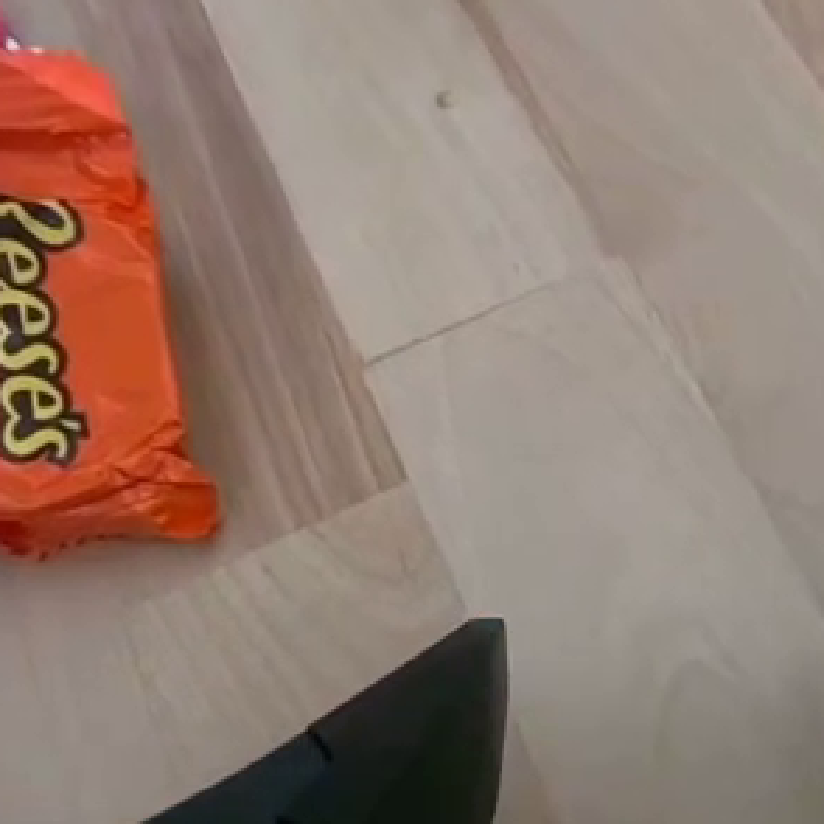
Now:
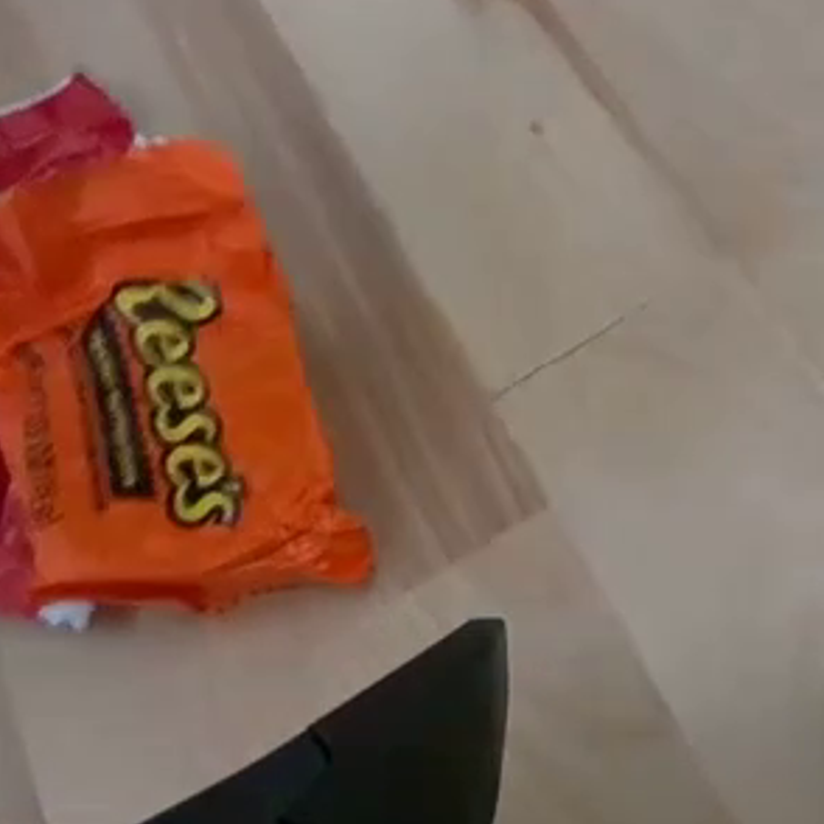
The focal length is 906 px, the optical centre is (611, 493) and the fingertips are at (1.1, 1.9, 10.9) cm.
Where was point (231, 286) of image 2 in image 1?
[96, 214]
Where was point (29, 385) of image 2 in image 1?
out of view
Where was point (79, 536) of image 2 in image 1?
out of view
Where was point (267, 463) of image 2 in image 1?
[112, 404]
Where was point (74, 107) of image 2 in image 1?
out of view
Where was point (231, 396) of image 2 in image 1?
[80, 329]
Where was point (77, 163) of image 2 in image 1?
out of view
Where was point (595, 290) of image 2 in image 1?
[482, 271]
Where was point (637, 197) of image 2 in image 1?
[535, 186]
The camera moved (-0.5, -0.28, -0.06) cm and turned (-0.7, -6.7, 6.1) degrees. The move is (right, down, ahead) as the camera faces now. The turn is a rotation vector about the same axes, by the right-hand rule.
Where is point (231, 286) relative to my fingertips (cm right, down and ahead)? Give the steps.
Match in image 1: (96, 214)
Lens distortion: small, but the shift is too small to rely on once the turn is undone
Depth ≈ 14.2 cm
Right of the camera = (x - centre x) · depth / focal length = (231 - 611) · 14.2 / 906 = -6.0 cm
Down from the camera = (y - centre y) · depth / focal length = (286 - 493) · 14.2 / 906 = -3.2 cm
Offset = (right, down, depth) - fingertips = (-6.0, -3.2, 14.2) - (1.1, 1.9, 10.9) = (-7.1, -5.1, 3.3) cm
Would the fingertips close on that exact spot? no
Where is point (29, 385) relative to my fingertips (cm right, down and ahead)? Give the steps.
Match in image 1: out of view, so can't triangulate
Depth ≈ 13.7 cm
Right of the camera = (x - centre x) · depth / focal length = (29 - 611) · 13.7 / 906 = -8.8 cm
Down from the camera = (y - centre y) · depth / focal length = (385 - 493) · 13.7 / 906 = -1.6 cm
Offset = (right, down, depth) - fingertips = (-8.8, -1.6, 13.7) - (1.1, 1.9, 10.9) = (-9.9, -3.5, 2.8) cm
Would the fingertips close on that exact spot? no
